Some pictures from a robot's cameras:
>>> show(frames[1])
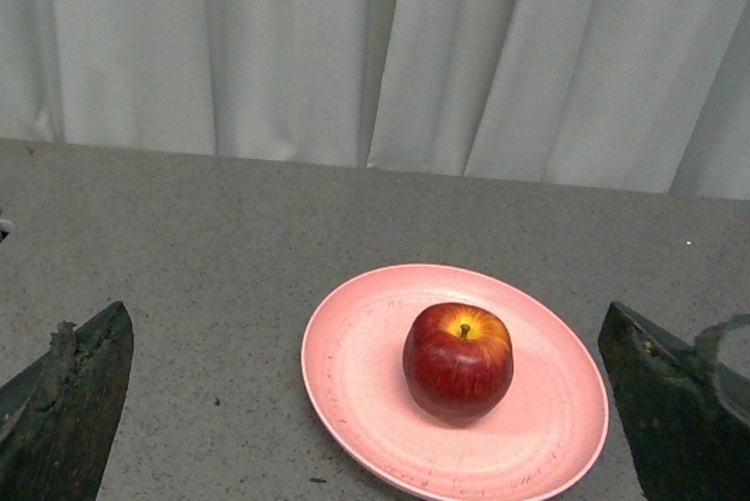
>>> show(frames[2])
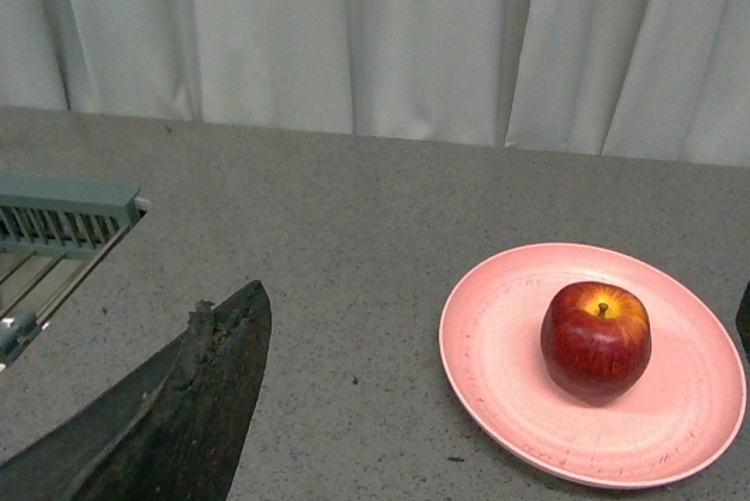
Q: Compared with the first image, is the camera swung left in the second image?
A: Yes
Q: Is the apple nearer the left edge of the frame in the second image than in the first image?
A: No
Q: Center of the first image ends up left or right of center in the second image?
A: Right
